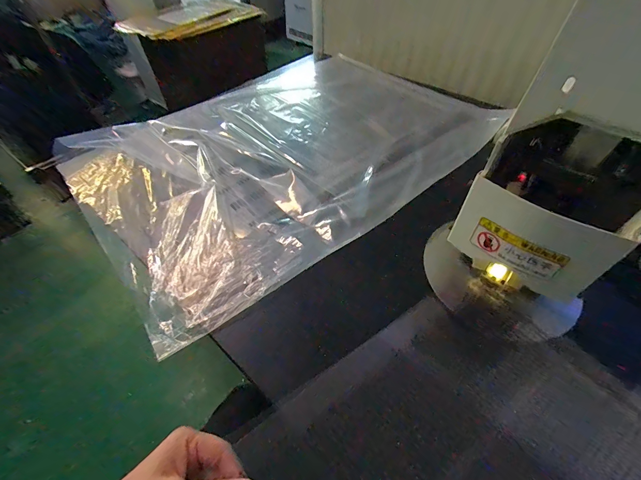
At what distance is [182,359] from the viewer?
32.9cm

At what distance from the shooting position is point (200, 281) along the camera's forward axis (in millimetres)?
366

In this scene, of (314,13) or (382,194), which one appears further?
(314,13)

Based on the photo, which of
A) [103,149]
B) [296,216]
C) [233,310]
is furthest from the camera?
[103,149]

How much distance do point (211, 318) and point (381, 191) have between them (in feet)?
0.995

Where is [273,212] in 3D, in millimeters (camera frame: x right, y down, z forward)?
(-70, -40, 457)

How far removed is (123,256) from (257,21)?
220.4 centimetres

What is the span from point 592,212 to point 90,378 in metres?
0.508

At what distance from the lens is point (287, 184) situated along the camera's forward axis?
0.491 m

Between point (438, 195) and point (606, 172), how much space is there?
0.211 metres

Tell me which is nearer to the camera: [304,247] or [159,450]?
[159,450]

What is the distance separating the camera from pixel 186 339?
32.9cm

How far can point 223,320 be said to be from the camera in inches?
13.46

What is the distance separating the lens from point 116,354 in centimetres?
33.4

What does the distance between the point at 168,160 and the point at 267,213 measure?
0.782 ft

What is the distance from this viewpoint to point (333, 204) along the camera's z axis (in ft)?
1.502

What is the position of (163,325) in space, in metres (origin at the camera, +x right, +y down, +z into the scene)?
(-0.176, 0.096, 0.342)

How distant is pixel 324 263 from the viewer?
15.27 inches

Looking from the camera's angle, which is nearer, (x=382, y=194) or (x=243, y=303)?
(x=243, y=303)

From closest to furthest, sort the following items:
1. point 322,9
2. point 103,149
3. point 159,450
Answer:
1. point 159,450
2. point 103,149
3. point 322,9

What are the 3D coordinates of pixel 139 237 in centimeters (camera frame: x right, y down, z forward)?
(-25.8, -0.3, 43.7)

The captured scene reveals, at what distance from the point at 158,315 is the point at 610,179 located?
0.458 metres

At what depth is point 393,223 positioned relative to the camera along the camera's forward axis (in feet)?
1.419
